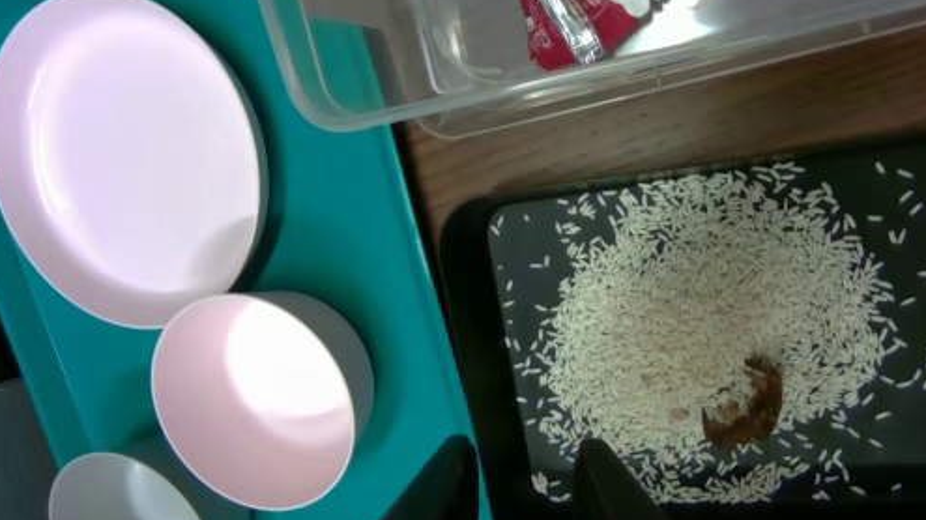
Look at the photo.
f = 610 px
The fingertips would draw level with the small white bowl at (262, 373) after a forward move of 21.6 centimeters.
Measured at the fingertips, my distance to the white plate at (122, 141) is 35.6 centimeters.
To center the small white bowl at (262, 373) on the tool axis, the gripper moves 15.2 centimeters left and 14.0 centimeters down.
